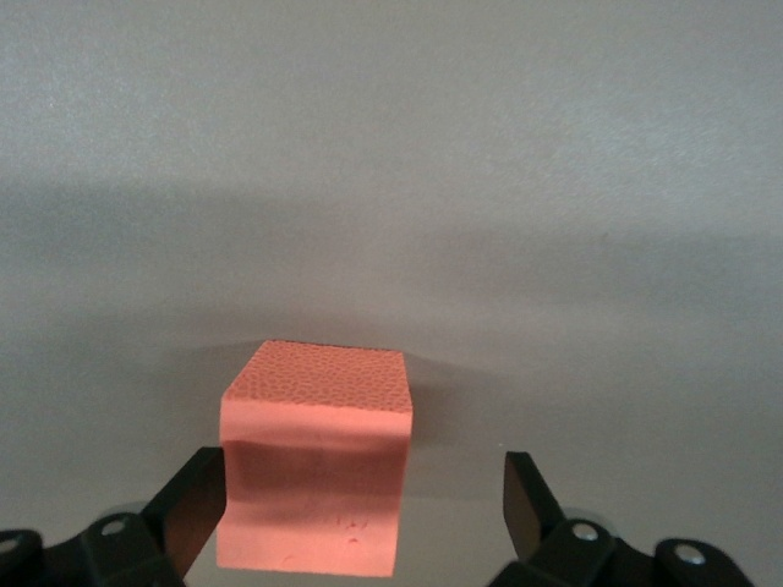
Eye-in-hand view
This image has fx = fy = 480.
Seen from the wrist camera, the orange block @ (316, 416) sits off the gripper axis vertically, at 1.1 inches up.
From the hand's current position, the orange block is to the left.
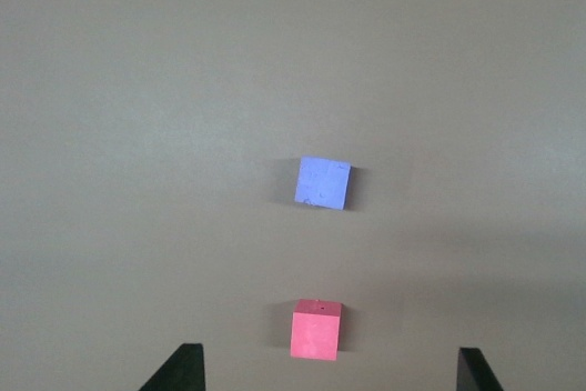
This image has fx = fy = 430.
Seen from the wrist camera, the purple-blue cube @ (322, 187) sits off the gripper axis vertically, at 2.2 inches up.
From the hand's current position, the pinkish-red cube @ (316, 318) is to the left.
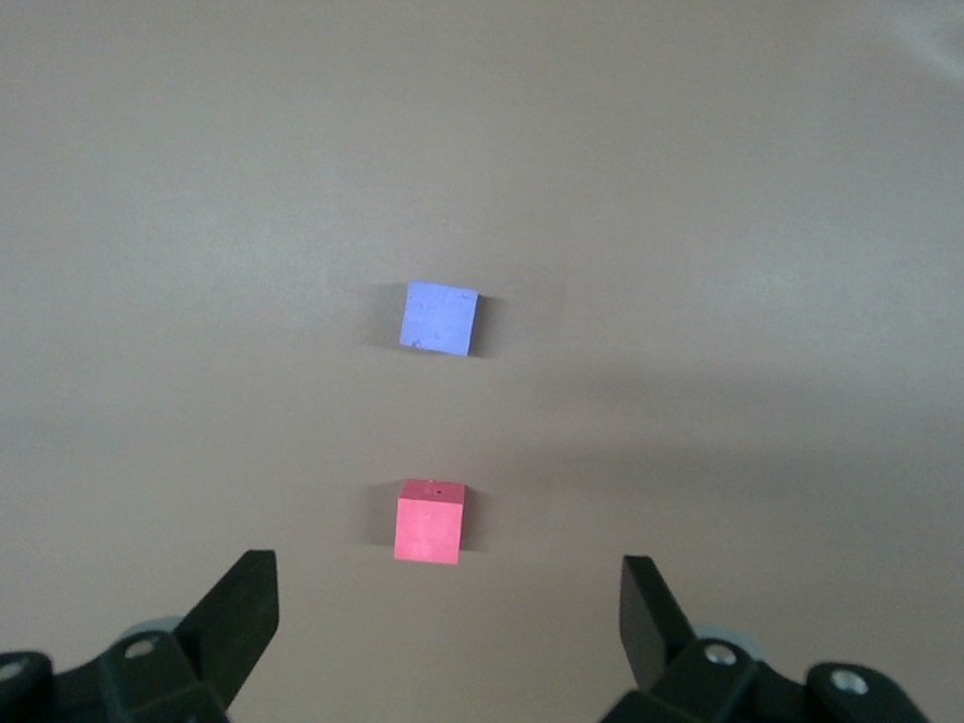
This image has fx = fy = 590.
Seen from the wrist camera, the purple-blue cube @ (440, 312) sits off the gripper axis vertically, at 3.1 inches up.
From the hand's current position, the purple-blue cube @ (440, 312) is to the left.
